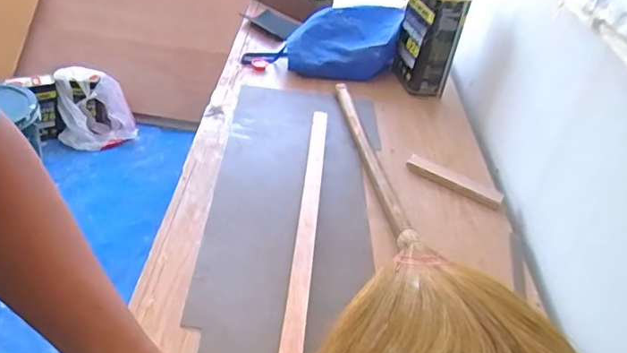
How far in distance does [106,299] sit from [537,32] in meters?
1.06

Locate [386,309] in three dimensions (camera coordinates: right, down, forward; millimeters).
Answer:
(97, 179, 716)

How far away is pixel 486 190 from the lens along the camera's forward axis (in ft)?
3.34

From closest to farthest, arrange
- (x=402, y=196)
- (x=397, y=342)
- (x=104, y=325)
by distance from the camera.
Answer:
(x=104, y=325) → (x=397, y=342) → (x=402, y=196)

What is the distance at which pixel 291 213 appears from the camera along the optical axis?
2.989 ft

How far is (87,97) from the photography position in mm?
1991

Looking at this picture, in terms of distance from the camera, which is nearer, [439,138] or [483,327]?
[483,327]

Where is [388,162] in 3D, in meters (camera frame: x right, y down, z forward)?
(0.153, -0.029, 1.095)

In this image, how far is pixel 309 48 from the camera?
1324mm

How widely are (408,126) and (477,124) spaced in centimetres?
28.1

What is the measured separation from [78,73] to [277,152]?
1.28 meters

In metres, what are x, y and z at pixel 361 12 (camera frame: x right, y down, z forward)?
(0.126, -0.440, 1.410)

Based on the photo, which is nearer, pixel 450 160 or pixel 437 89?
pixel 450 160

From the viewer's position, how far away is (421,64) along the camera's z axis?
52.50 inches

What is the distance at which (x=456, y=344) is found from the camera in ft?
2.29

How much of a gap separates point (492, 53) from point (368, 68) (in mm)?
301

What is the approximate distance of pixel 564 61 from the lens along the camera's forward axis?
1.08m

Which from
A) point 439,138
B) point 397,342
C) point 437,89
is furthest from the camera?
point 437,89

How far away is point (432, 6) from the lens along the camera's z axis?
1.23m

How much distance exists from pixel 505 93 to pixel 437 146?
27.2 centimetres

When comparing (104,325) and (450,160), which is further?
(450,160)

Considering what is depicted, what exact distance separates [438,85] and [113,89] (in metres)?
1.32

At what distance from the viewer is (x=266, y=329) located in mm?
692
